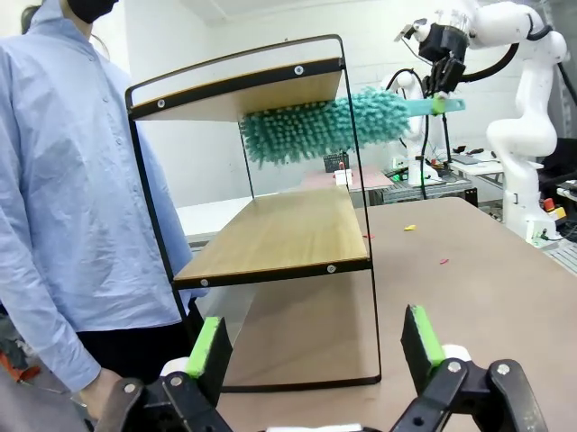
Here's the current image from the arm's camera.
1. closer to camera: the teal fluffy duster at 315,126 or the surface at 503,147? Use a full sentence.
In this photo, of the teal fluffy duster at 315,126 and the surface at 503,147, the one closer to the camera is the teal fluffy duster at 315,126.
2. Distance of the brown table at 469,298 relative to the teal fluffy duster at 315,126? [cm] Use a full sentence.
The real-world distance between the teal fluffy duster at 315,126 and the brown table at 469,298 is approximately 36.6 cm.
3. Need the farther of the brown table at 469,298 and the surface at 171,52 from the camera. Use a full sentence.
Of the two, the brown table at 469,298 and the surface at 171,52, the farther is the surface at 171,52.
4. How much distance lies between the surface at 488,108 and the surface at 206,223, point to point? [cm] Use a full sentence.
A straight line from the surface at 488,108 to the surface at 206,223 would be 364.0 cm long.
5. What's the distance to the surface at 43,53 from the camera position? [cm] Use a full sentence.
Along the camera's viewing axis, the surface at 43,53 is 35.3 cm out.
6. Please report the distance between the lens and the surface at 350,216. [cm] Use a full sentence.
The camera depth at the surface at 350,216 is 43.5 cm.
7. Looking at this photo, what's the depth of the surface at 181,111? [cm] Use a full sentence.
The range from the camera to the surface at 181,111 is 30.9 cm.
